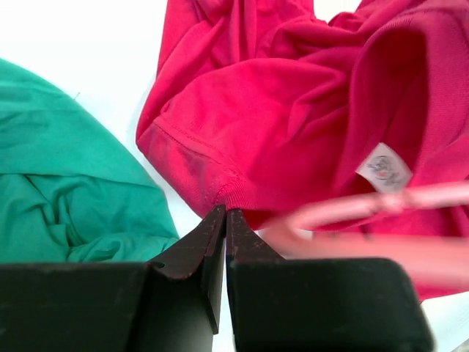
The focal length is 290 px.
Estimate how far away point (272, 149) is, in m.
0.218
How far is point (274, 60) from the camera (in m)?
0.203
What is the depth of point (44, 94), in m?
0.255
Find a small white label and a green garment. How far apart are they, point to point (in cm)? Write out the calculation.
Small white label: at (382, 169), depth ≈ 16.9 cm
Green garment: at (66, 191), depth ≈ 26.6 cm
Difference in the image plane ≈ 24.6 cm
Depth difference = 26.6 − 16.9 = 9.7 cm
Distance = √(difference in the image plane² + depth difference²) = √(24.6² + 9.7²) = 26.4 cm
